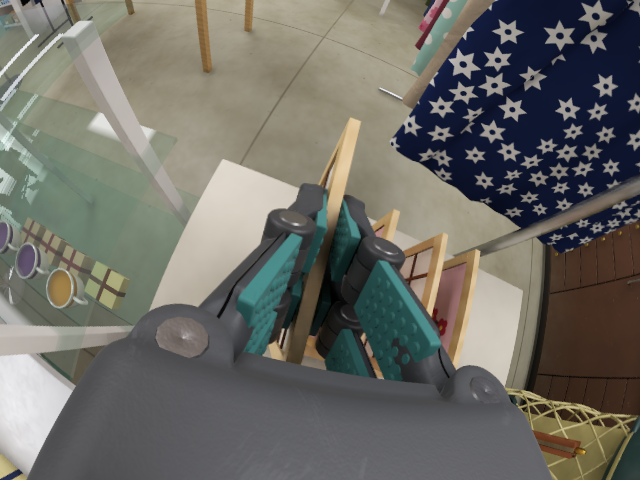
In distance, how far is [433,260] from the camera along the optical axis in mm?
225

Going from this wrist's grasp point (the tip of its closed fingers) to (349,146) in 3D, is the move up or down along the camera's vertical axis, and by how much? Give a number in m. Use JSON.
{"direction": "up", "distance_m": 0.049}

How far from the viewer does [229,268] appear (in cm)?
36.9

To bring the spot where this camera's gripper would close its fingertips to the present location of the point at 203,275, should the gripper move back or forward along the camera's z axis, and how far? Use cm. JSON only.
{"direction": "forward", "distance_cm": 23.0}

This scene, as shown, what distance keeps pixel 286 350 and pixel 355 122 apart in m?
0.111

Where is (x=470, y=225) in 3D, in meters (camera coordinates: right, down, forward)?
(0.840, -0.081, 1.414)

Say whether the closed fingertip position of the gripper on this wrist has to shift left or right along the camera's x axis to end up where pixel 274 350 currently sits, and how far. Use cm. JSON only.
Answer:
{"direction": "left", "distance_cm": 2.6}

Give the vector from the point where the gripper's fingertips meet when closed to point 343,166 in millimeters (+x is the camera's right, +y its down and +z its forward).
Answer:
(12, -38, -5)

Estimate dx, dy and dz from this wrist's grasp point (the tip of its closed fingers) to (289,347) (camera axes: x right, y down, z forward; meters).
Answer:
(-0.010, 0.035, -0.029)

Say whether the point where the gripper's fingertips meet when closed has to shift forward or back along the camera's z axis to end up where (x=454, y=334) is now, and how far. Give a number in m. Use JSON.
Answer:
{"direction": "forward", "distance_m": 0.083}

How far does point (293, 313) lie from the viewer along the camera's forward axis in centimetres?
10.9

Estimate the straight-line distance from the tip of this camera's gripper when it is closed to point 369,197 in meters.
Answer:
1.231

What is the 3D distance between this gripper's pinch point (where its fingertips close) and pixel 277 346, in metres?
0.060

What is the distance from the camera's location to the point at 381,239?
0.308 feet

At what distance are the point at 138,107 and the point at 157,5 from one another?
128.7 centimetres

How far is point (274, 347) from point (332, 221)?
9.3 centimetres

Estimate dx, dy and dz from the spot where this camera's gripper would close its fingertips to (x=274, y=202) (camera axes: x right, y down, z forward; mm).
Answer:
(-66, -60, 278)

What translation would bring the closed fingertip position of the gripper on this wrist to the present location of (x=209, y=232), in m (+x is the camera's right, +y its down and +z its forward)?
(-0.155, -0.016, 0.247)

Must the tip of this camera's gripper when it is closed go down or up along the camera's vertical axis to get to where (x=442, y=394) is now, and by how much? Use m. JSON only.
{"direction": "down", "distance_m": 0.026}

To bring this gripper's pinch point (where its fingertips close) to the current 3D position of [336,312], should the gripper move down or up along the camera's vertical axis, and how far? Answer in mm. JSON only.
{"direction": "down", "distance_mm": 22}
